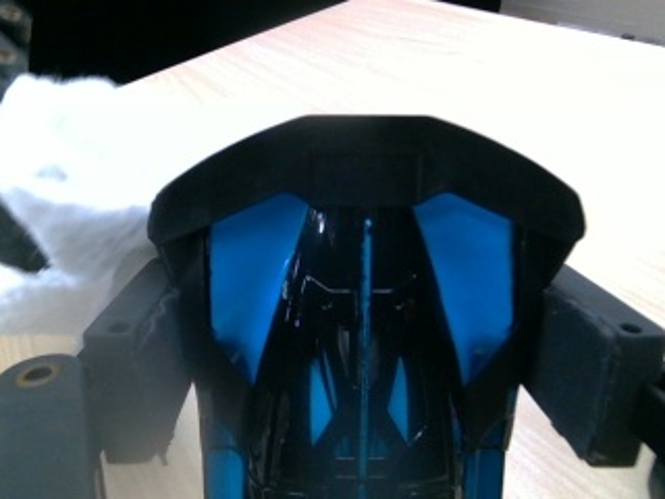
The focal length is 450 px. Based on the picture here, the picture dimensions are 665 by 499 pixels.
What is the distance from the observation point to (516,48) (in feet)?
1.457

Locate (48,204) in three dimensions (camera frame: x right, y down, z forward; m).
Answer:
(-0.052, -0.008, 0.079)

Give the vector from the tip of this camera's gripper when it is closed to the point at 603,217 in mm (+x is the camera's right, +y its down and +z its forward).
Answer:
(153, -27, 154)

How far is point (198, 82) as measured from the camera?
470mm

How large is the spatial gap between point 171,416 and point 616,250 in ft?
0.818

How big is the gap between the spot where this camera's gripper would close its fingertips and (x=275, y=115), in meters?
0.318

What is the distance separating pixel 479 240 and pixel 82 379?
2.53 inches

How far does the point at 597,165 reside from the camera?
0.302 m

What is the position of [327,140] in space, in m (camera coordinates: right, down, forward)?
(-0.001, -0.017, 0.069)

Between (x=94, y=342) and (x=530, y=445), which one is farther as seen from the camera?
(x=530, y=445)

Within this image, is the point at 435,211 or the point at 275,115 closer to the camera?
the point at 435,211

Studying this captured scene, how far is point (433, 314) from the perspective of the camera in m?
0.080

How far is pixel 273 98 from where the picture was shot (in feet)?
1.383

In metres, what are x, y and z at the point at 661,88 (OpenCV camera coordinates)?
(0.255, -0.125, 0.363)

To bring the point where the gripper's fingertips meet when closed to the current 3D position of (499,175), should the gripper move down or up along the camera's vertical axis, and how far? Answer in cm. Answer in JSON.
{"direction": "up", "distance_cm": 2.0}

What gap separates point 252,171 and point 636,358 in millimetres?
63

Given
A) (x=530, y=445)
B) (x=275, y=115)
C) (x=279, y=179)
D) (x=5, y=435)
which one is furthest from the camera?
(x=275, y=115)

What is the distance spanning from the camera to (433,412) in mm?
82

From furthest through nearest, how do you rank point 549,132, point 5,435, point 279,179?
point 549,132 > point 279,179 > point 5,435

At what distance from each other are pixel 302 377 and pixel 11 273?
2.54 inches

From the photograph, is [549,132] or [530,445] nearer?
[530,445]

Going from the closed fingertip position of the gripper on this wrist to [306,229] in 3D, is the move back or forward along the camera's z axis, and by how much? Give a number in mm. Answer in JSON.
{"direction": "back", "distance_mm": 38}

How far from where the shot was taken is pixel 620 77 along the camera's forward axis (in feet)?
1.249

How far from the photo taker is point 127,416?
0.066m

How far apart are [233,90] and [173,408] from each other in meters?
0.420

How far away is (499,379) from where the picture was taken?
0.265 feet

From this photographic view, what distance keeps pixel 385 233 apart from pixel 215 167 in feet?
0.097
